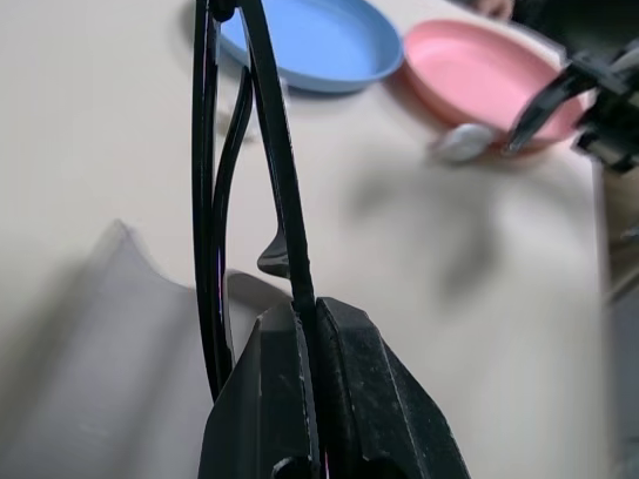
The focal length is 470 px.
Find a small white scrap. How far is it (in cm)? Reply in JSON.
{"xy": [470, 139], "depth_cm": 38.3}
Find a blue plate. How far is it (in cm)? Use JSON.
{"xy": [337, 45], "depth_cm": 44.5}
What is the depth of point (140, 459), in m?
0.203
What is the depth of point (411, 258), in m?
0.309
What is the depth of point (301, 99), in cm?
38.9
